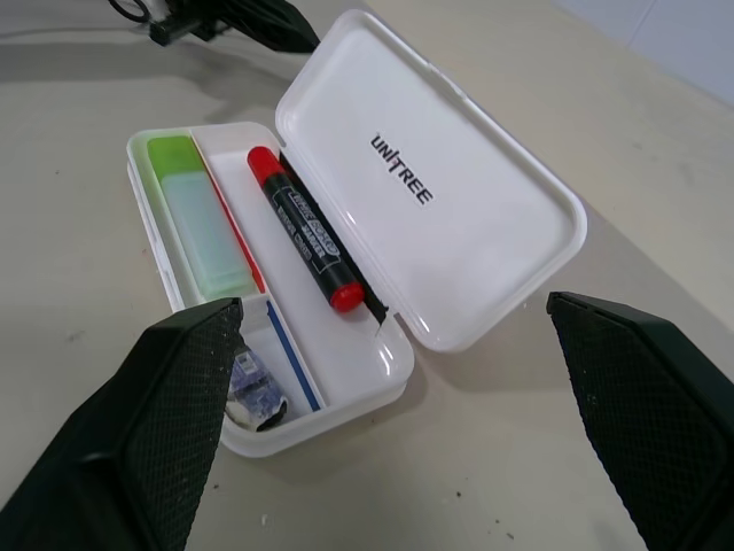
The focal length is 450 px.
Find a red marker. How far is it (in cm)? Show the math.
Position in the image: (312, 240)
Opposite edges: (290, 236), (318, 219)
Size in the image = sqrt((318 - 290)^2 + (236 - 219)^2) = 33 px
Actual size ≈ 1.7 cm
Depth = focal length * actual size / size in the image = 450 * 1.7 / 33 = 23.2 cm
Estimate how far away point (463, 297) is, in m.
0.20
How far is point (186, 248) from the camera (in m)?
0.22
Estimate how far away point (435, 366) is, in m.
0.22
